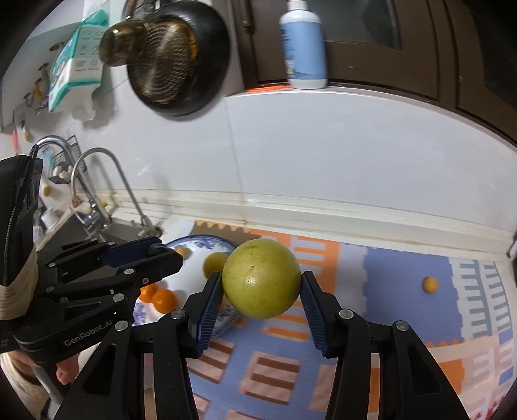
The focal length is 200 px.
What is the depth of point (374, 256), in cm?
30.0
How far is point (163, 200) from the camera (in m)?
0.465
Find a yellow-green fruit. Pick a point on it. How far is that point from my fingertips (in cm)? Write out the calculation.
Where the fingertips would meet: pixel (263, 277), depth ≈ 12.9 cm
Yellow-green fruit: pixel (261, 273), depth ≈ 10.1 cm
Ahead = object depth - fingertip depth = 10.1 - 12.9 = -2.8 cm
Right of the fingertips ≈ -0.1 cm
Down from the fingertips ≈ -1.0 cm
Distance = √(ahead² + right² + down²) = √((-2.8)² + (-0.1)² + (-1.0)²) = 3.0 cm
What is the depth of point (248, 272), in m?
0.102
